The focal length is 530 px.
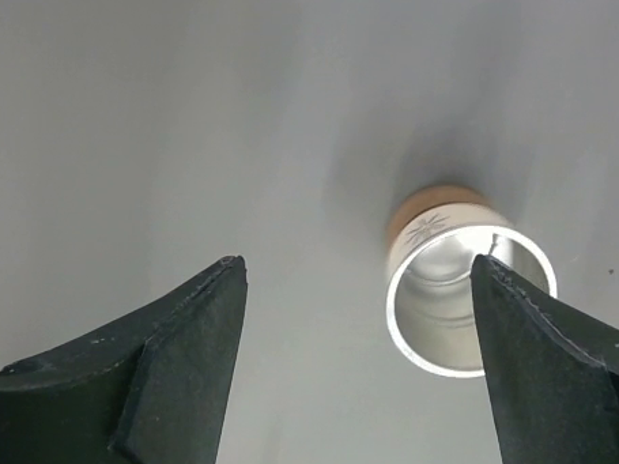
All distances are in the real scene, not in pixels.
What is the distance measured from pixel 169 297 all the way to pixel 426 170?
0.218 meters

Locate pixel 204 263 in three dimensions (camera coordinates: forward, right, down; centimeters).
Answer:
(33.6, -6.4, 1.9)

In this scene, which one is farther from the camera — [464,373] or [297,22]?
[297,22]

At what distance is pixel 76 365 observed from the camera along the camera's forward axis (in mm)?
80

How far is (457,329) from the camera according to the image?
0.286m

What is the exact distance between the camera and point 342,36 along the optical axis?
280mm

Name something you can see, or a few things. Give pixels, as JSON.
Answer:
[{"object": "glass", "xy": [465, 300]}]

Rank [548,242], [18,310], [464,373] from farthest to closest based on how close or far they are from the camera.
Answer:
[18,310] > [548,242] > [464,373]

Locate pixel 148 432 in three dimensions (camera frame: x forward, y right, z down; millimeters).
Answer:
(88, -25, 31)

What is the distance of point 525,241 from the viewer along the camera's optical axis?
230mm

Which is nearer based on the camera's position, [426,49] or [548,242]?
[426,49]

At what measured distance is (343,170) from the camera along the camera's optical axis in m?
0.307

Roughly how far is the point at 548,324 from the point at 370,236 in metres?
0.230

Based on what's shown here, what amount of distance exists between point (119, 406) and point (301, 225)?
0.808 feet

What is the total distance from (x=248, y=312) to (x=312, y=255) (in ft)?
0.188

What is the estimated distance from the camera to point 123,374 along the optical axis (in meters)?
0.079

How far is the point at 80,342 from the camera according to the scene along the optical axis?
93 millimetres

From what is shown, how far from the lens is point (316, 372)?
359 millimetres
